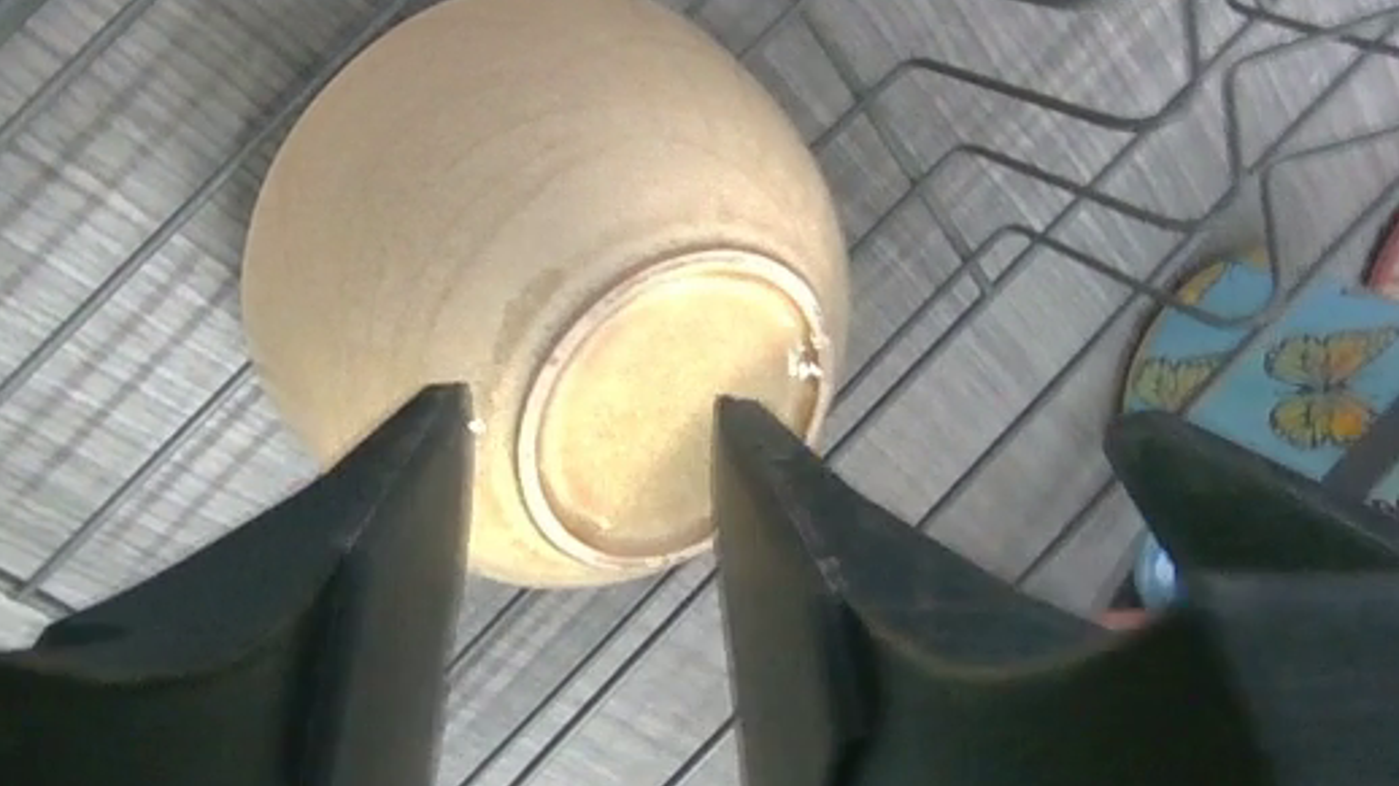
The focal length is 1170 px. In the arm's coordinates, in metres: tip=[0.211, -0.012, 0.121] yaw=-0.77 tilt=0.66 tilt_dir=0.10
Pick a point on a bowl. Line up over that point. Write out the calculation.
Bowl: pixel (544, 233)
Where the gripper would land: (506, 336)
Gap right in the image ≈ 0.008 m
Gap up in the image ≈ 0.013 m
Image right, in the arm's axes = (cos(yaw), sin(yaw)) = (cos(-0.77), sin(-0.77)) = (0.718, -0.696)
Image up, in the arm's axes = (-sin(yaw), cos(yaw)) = (0.696, 0.718)
Move = gap right × image right + gap up × image up = 0.008 × (0.718, -0.696) + 0.013 × (0.696, 0.718) = (0.015, 0.004) m
New position = tip + move = (0.211, -0.012) + (0.015, 0.004) = (0.226, -0.008) m
Distance to move = √(0.015² + 0.004²) = 0.016 m
Lined up before moving (within 0.02 m)? 0.016 < 0.02, so yes
